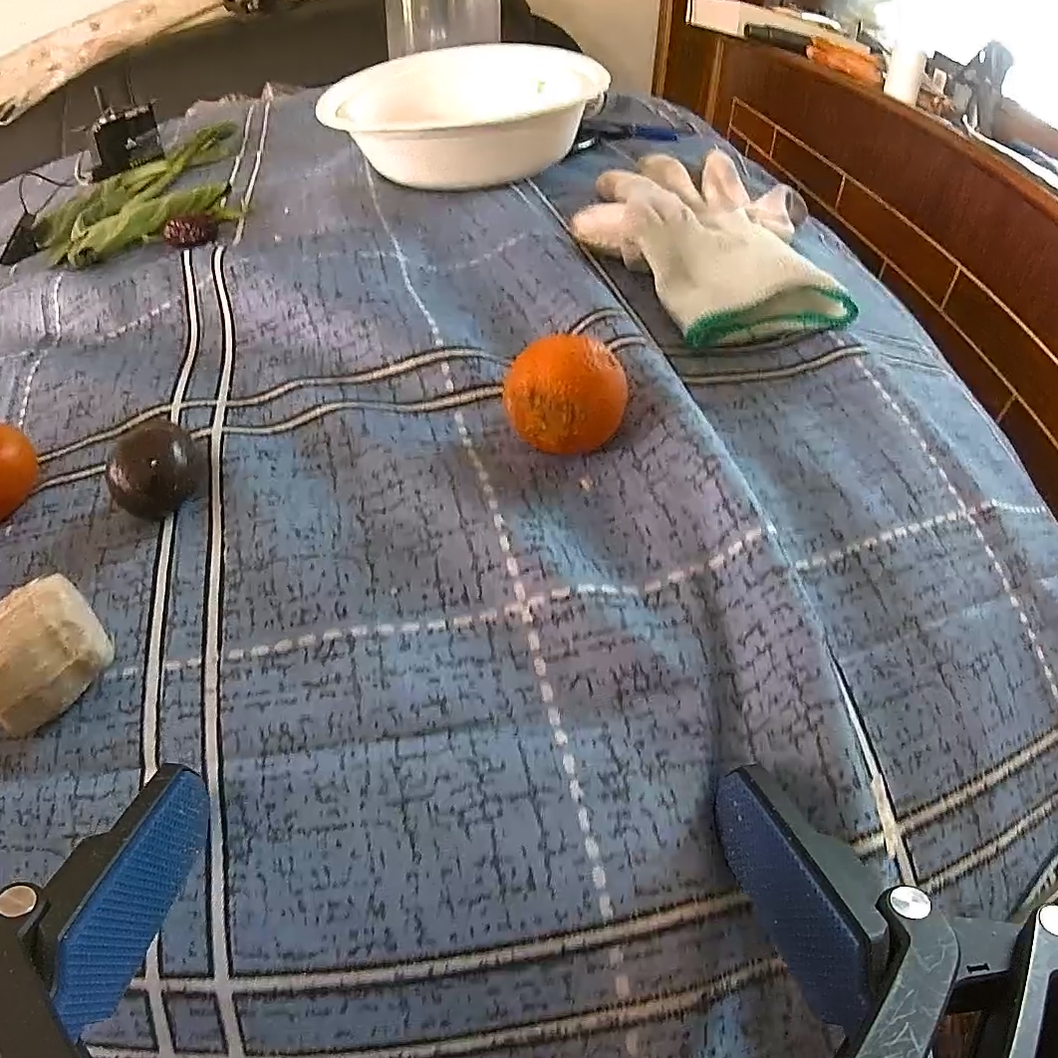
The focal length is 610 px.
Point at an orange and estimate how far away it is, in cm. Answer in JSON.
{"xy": [566, 390], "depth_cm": 13.5}
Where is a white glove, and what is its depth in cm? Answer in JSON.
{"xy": [726, 272], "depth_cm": 17.4}
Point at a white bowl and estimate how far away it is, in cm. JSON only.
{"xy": [460, 137], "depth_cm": 21.1}
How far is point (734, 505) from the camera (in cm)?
12.4
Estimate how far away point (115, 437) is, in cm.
16.5
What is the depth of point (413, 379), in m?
0.166
